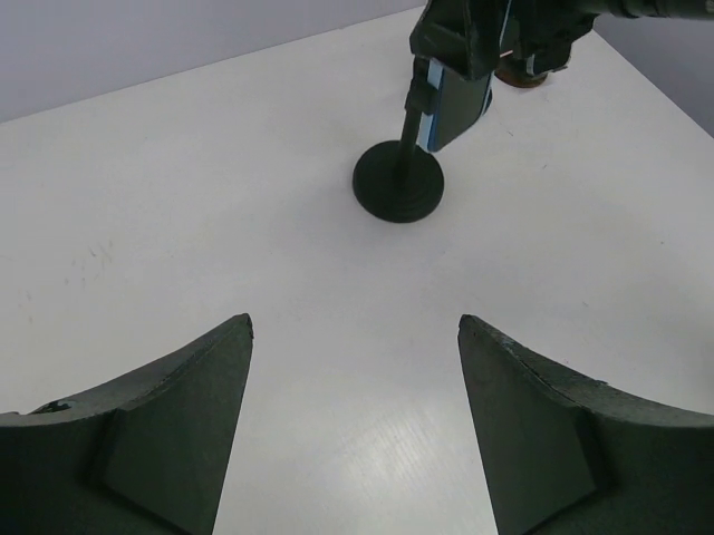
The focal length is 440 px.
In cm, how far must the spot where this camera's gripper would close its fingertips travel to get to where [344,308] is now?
32.0

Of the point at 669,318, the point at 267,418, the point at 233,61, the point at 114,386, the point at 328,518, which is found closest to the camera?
the point at 114,386

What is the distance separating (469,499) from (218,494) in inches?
13.78

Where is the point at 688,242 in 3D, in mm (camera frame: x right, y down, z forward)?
(422, -41, 555)

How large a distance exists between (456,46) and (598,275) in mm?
363

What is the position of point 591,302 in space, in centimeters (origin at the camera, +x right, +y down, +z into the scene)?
(26.8, 3.3, 50.3)

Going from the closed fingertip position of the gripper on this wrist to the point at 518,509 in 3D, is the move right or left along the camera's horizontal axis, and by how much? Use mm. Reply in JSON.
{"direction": "right", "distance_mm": 36}

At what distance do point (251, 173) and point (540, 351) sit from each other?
1.283 ft

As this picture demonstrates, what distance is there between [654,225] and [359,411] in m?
0.451

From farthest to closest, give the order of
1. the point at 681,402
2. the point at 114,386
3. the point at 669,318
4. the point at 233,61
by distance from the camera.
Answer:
the point at 233,61 > the point at 669,318 > the point at 681,402 > the point at 114,386

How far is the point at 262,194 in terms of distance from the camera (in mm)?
521

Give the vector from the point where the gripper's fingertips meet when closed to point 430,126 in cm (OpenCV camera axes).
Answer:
(5.9, -13.7, 20.3)

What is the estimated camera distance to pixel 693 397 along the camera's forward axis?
465 millimetres

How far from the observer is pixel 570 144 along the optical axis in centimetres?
60.9

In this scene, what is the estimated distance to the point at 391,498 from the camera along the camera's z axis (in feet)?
1.292

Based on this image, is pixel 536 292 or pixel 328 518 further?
pixel 536 292

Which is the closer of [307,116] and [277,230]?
[277,230]

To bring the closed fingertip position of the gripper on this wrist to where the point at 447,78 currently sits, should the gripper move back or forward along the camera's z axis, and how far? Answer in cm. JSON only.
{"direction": "forward", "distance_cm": 17.2}

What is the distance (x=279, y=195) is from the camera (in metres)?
0.522

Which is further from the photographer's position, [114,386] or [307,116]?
[307,116]

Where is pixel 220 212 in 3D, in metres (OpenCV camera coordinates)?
(-0.161, -0.072, 0.504)

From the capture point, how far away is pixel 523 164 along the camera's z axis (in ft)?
1.917

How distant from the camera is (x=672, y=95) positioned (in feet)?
2.313

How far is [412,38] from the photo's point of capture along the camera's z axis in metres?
0.300

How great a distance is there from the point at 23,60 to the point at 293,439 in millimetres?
508

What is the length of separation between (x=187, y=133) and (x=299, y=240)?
0.209 m

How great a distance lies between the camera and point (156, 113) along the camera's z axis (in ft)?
1.827
